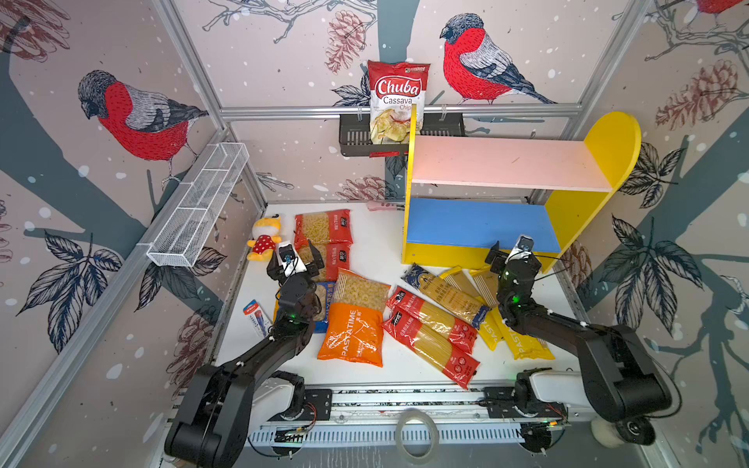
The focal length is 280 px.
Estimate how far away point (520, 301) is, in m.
0.694
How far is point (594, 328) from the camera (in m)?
0.497
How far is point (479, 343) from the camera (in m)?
0.850
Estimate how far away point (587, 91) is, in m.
0.896
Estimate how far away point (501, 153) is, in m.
0.793
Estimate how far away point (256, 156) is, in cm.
108.0
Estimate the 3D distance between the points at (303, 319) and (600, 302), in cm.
90.6
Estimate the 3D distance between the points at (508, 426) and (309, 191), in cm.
105.9
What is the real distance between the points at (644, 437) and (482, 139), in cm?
79.9
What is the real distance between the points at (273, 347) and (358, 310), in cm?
33.1
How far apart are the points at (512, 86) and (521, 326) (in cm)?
73.9
